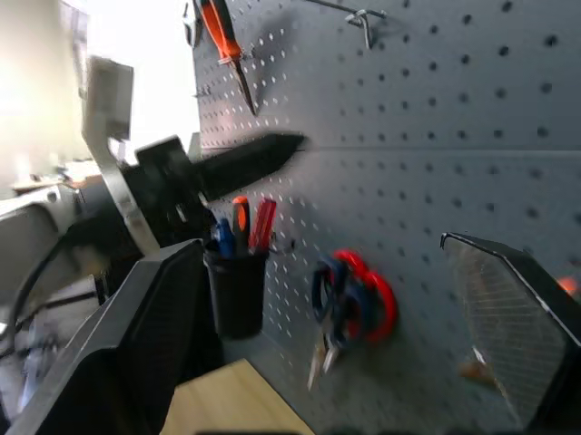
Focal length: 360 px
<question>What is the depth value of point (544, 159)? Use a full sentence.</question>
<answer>Along the camera's viewing axis, point (544, 159) is 7.8 in out.</answer>
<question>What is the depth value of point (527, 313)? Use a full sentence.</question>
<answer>Along the camera's viewing axis, point (527, 313) is 2.7 in out.</answer>
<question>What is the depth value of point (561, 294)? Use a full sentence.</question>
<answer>Along the camera's viewing axis, point (561, 294) is 2.7 in out.</answer>
